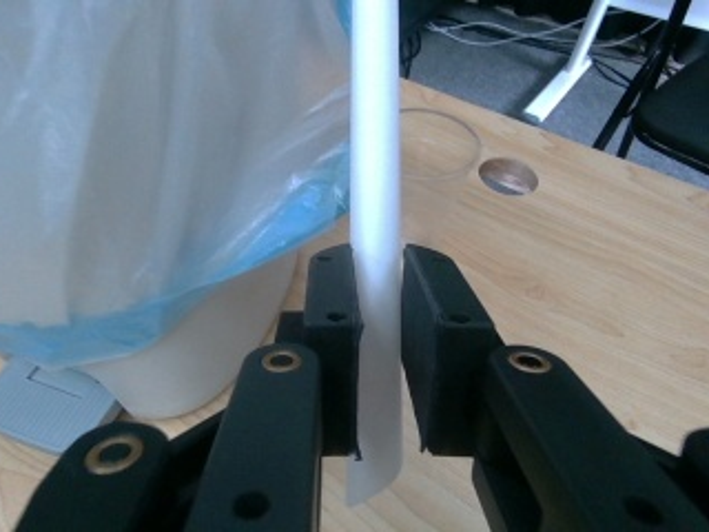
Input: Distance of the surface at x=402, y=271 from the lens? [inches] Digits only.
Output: 4.0
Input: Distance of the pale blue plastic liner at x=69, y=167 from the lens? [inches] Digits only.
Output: 4.4
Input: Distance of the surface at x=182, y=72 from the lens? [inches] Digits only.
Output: 5.1
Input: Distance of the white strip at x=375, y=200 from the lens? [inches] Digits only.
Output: 3.9
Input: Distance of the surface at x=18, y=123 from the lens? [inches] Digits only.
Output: 3.9
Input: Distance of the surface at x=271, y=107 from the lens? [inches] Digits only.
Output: 6.6
